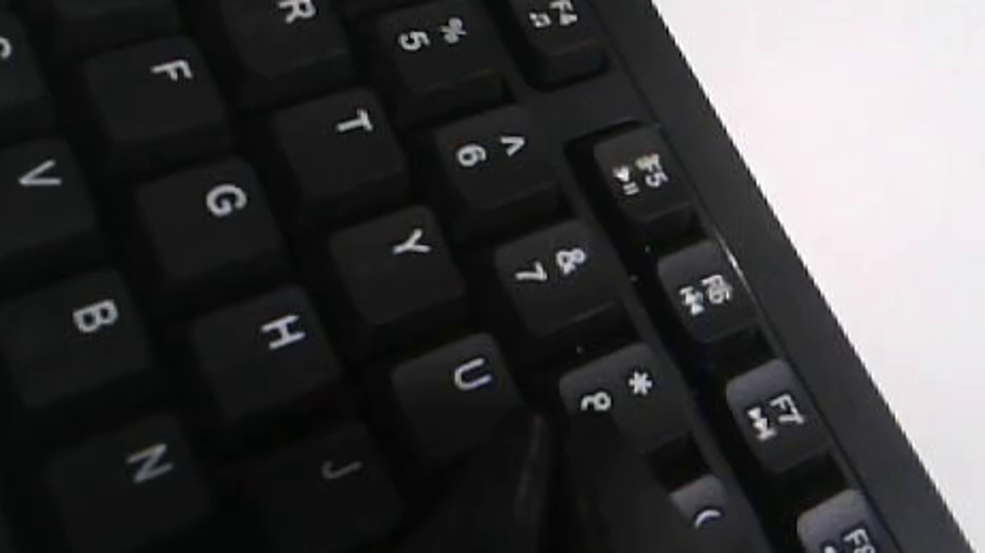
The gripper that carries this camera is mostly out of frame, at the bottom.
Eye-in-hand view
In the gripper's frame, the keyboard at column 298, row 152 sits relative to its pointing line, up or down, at four centimetres up.
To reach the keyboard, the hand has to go left.
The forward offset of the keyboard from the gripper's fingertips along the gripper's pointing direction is three centimetres.
